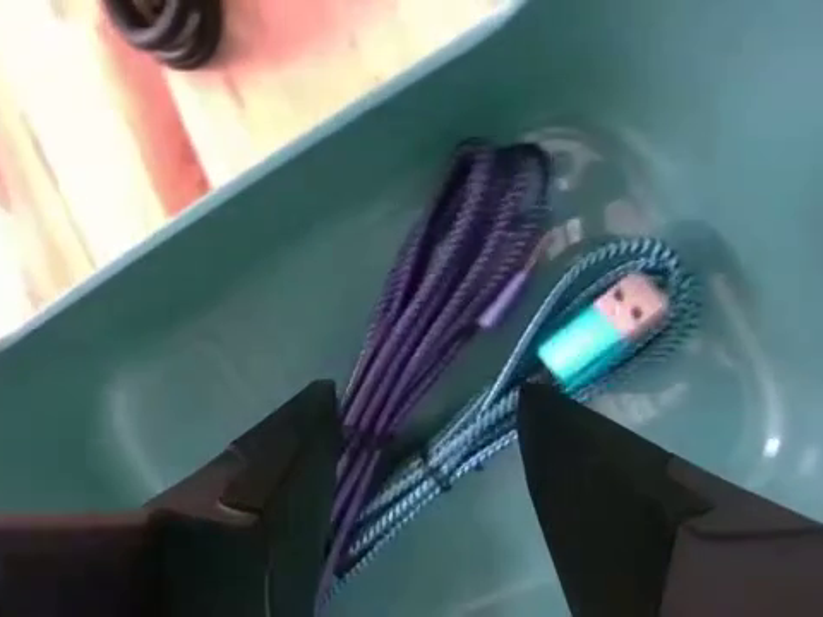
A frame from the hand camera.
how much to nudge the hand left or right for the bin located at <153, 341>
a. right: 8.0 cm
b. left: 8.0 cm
b

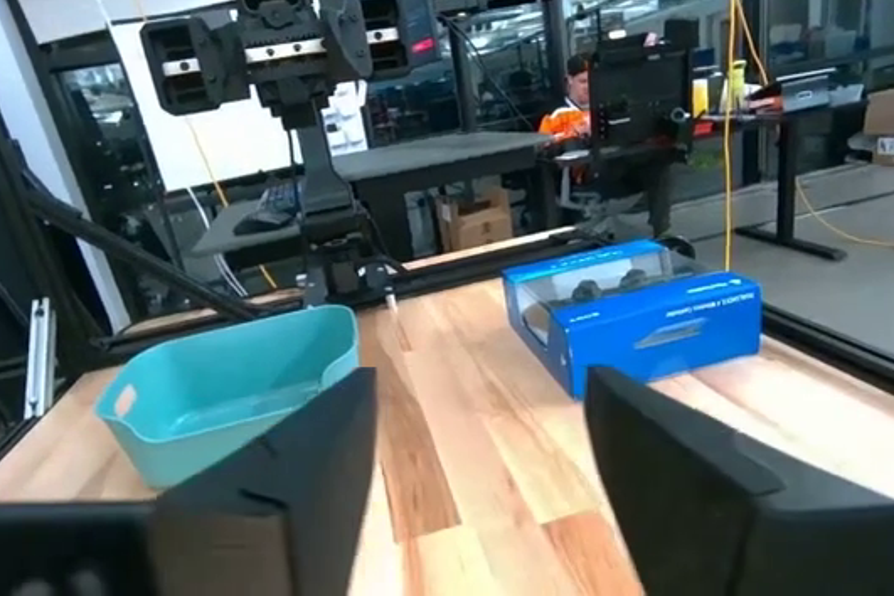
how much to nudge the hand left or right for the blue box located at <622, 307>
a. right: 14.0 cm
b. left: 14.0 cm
a

